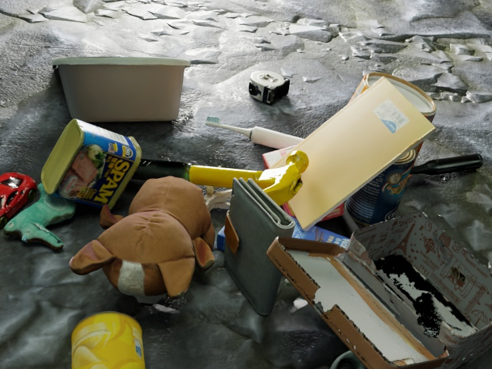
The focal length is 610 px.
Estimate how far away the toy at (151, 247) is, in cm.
68.7
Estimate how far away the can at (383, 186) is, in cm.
85.1
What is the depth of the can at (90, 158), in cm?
76.9
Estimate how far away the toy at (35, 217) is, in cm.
75.8
